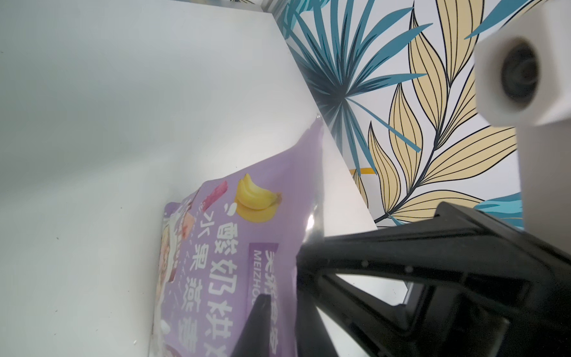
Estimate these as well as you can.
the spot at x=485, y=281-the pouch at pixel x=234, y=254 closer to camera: the spot at x=485, y=281
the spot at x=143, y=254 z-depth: 24.1 cm
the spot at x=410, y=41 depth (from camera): 39.9 cm
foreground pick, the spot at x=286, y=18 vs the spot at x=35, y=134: the spot at x=35, y=134
